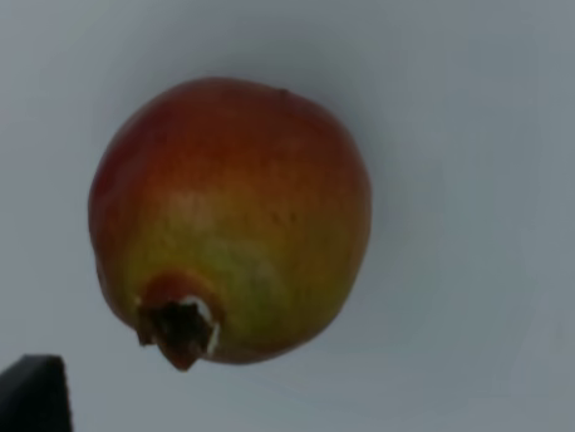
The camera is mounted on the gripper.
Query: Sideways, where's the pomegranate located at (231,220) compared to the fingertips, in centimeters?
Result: Left: 2.2 cm.
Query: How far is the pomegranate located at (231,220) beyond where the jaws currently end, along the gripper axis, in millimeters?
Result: 64 mm.
